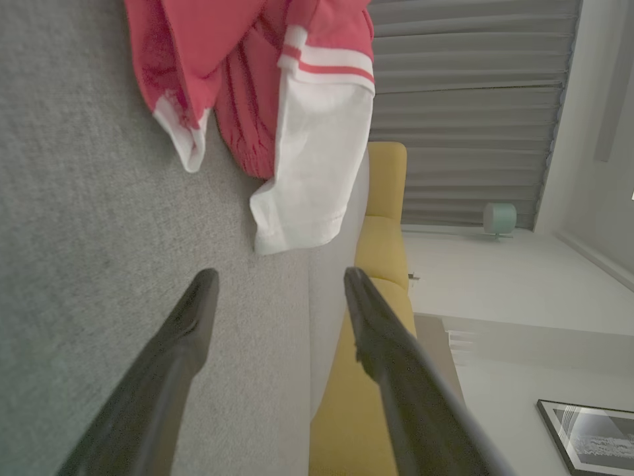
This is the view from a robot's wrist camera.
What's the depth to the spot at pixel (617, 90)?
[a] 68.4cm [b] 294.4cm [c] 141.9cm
b
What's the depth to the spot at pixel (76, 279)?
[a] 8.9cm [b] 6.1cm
a
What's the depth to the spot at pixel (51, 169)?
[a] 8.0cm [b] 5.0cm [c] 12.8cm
a
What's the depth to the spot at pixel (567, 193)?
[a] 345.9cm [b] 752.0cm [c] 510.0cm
a
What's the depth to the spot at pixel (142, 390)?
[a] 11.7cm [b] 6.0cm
b
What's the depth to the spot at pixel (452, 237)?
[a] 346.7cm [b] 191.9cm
a
